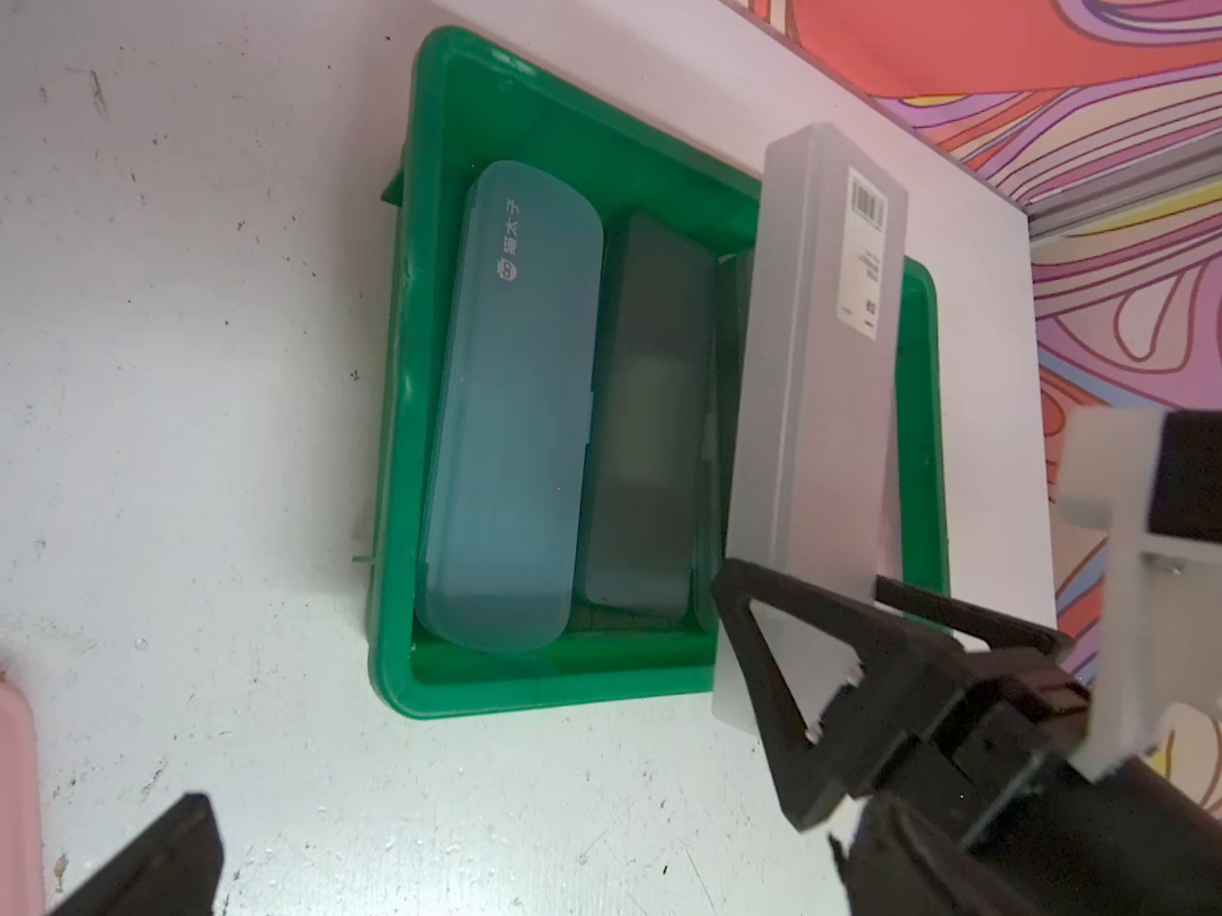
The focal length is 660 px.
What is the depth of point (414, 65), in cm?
25.2
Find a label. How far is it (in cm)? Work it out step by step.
Pixel: (863, 231)
Edge pixels: (856, 329), (869, 182)
Size in pixels = √((869 - 856)² + (329 - 182)²) = 148 px
Actual size ≈ 5.6 cm
Distance = focal length × actual size / size in pixels = 660 × 5.6 / 148 = 25.0 cm
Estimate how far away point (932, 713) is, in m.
0.176
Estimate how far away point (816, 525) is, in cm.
25.7
